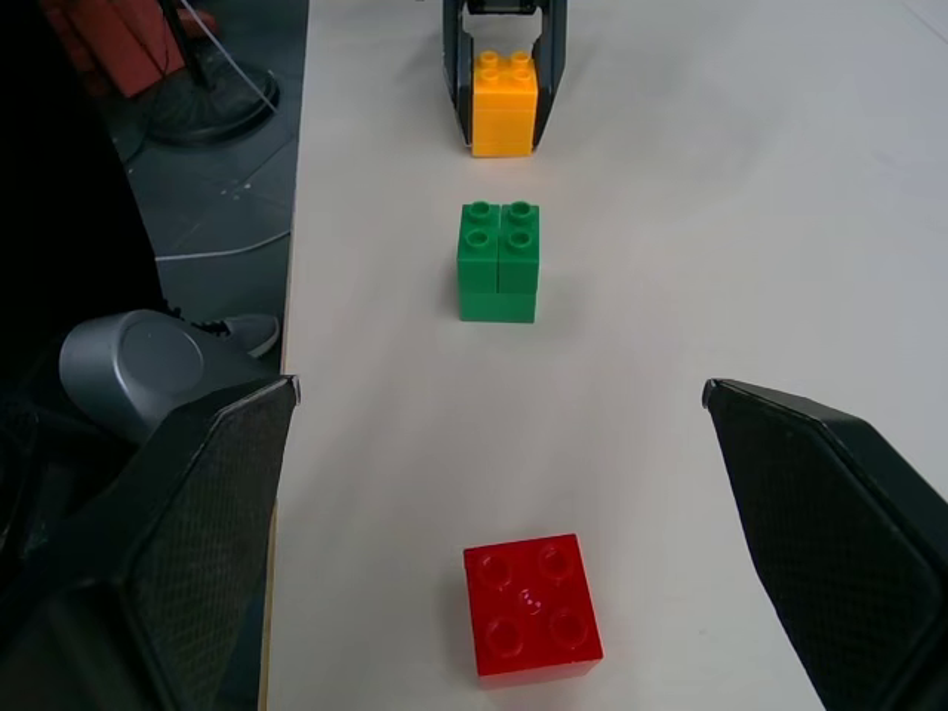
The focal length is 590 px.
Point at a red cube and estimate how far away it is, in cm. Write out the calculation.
Location: (531, 603)
Endpoints: (469, 615), (590, 599)
Apparent size = √((590 − 469)² + (615 − 599)²) = 122 px
Real size ≈ 3.0 cm
Depth = focal length × real size ÷ apparent size = 590 × 3.0 ÷ 122 = 14.5 cm
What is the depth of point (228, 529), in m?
0.07
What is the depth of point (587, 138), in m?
0.30
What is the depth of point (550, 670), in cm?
14.6
